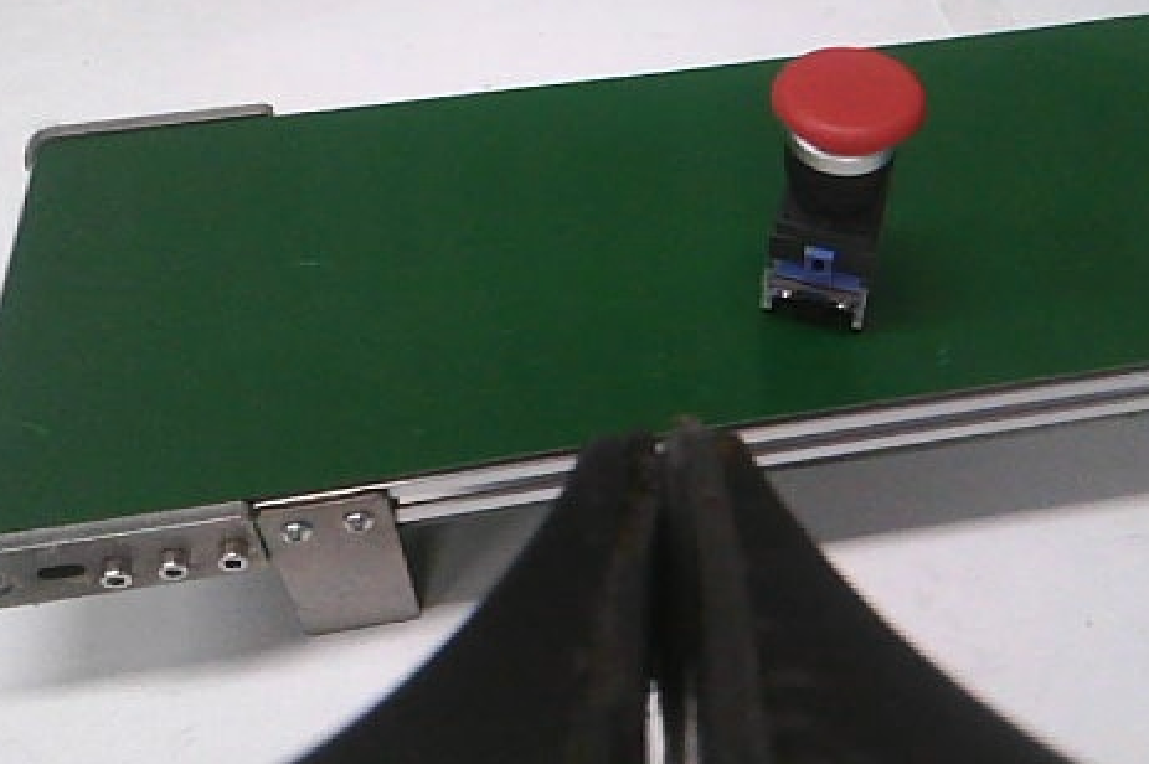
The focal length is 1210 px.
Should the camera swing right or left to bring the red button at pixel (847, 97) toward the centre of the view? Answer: right
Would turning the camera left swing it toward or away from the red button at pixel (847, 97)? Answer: away from
